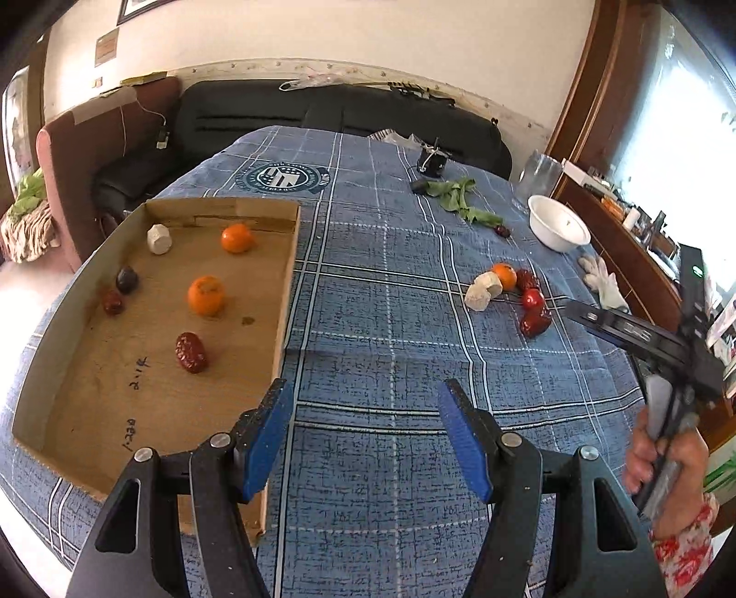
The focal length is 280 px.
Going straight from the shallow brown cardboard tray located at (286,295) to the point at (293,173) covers 0.324 metres.
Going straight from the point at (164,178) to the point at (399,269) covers 1.392 metres.
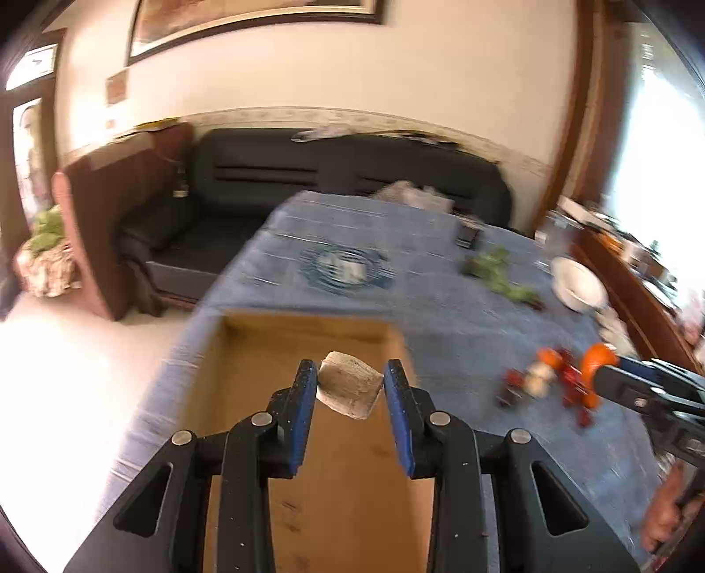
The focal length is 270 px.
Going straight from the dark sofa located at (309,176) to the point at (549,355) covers 1.285 metres.
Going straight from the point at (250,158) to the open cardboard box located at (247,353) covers 1.322 metres.
